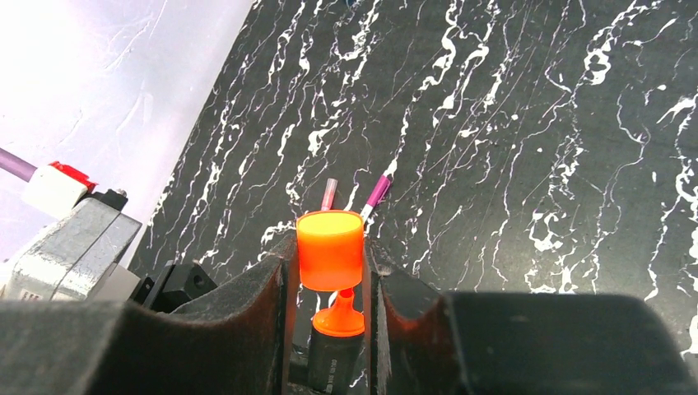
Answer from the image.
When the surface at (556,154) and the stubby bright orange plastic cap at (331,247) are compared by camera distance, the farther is the surface at (556,154).
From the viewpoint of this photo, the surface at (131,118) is 22.7 inches away.
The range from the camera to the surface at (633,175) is 13.6 inches.
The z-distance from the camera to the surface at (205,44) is 25.2 inches.
